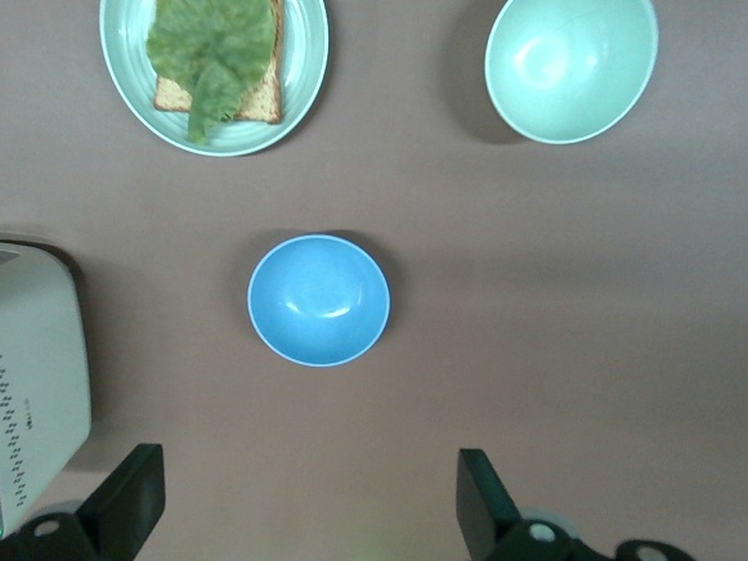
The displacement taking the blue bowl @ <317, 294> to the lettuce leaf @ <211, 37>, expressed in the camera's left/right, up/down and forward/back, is 3.4 inches to the left, 8.7 inches up and 3.8 inches back.
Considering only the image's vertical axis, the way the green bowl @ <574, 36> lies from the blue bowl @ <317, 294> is up.
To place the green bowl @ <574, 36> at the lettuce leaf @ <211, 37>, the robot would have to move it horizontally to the left in the image.
